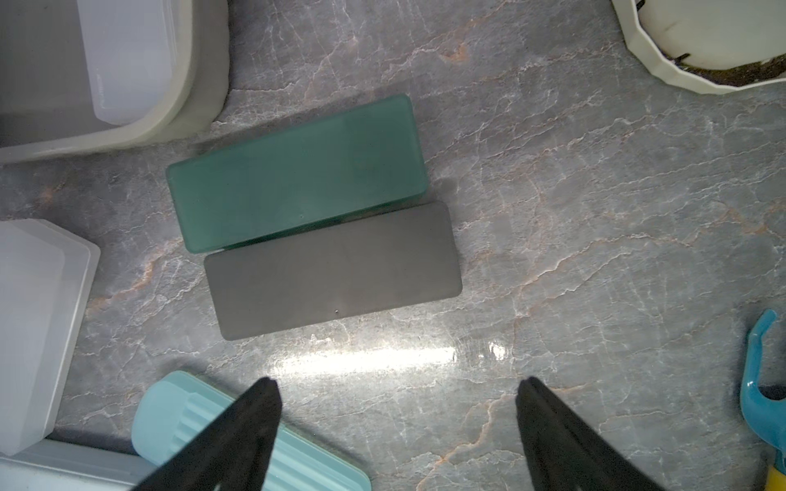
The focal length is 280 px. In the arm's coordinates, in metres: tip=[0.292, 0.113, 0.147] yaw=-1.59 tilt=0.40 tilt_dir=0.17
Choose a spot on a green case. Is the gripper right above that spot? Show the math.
Green case: pixel (276, 185)
Spot straight below the gripper: (406, 303)
Offset right in the image ~ -0.096 m
Offset up in the image ~ 0.080 m
Image right, in the arm's axes = (cos(yaw), sin(yaw)) = (cos(-1.59), sin(-1.59)) = (-0.019, -1.000)
Image up, in the arm's axes = (-sin(yaw), cos(yaw)) = (1.000, -0.019)
Move = offset right * image right + offset up * image up = -0.096 * (-0.019, -1.000) + 0.080 * (1.000, -0.019) = (0.082, 0.094) m
Goal = tip + move = (0.292, 0.113) + (0.082, 0.094) = (0.374, 0.207) m
Length of the move = sqrt(0.082**2 + 0.094**2) = 0.125 m
Lined up (within 0.02 m)? 0.125 >= 0.02, so no
